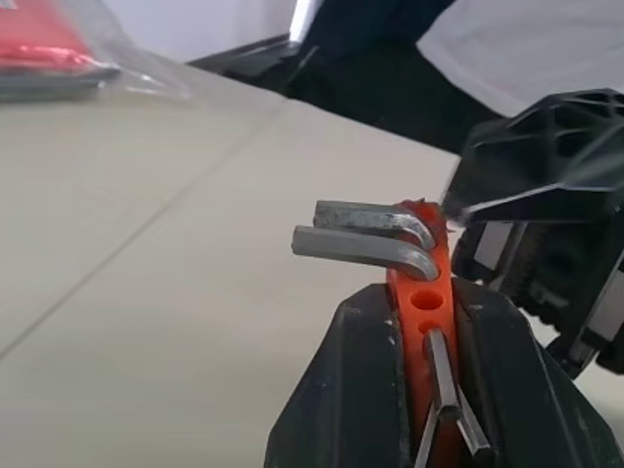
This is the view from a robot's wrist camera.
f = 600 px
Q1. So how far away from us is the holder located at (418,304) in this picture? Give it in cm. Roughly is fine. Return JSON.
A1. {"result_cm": 8}

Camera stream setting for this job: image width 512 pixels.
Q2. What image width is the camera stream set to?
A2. 512 pixels

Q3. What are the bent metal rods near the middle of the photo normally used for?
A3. They are normally used for turning screws or bolts with hexagonal sockets.

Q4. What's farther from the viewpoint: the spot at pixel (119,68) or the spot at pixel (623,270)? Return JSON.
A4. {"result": "spot at pixel (119,68)"}

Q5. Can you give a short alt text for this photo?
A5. Black gripper fingers by an orange holder with grey metal hex keys, above a pale surface.

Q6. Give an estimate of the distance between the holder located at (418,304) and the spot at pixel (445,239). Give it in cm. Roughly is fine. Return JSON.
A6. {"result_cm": 1}

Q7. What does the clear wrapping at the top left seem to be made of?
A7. It seems to be made of thin, see-through plastic.

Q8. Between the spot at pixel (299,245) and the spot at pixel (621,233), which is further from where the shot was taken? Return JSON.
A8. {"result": "spot at pixel (621,233)"}

